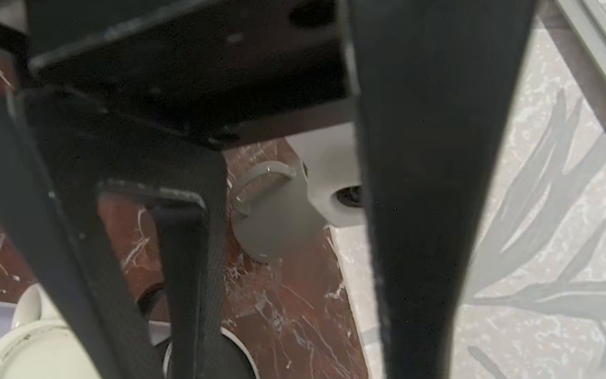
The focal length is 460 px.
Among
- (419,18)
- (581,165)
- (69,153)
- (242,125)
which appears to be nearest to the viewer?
(419,18)

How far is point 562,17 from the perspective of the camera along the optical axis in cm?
61.7

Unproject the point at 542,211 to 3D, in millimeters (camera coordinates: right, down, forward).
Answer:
(281, 28, 564)

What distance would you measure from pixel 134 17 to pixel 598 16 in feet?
2.031

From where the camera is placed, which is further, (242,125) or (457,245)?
(242,125)

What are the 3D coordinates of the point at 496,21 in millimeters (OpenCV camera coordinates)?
(20, -16, 51)

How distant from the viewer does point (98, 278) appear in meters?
0.079

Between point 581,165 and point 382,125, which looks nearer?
point 382,125

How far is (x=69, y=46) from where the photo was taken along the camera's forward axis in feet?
0.224

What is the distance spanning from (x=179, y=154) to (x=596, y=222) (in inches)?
21.46

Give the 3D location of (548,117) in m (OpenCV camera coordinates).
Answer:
(0.295, -0.076, 0.592)

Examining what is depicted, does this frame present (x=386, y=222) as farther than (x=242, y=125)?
No

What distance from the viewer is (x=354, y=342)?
600mm

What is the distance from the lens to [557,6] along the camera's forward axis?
2.049 feet

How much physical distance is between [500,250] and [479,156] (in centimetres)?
57.5

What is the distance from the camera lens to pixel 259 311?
48.9 cm

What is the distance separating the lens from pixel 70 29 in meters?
0.068

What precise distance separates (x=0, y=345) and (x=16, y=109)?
0.634 feet

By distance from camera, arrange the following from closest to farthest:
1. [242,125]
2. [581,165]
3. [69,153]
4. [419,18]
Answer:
[419,18]
[69,153]
[242,125]
[581,165]

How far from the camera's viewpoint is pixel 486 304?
570mm

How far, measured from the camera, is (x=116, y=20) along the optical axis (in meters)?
0.066

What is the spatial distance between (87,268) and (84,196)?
0.039 feet

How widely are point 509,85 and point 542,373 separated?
55.8 cm
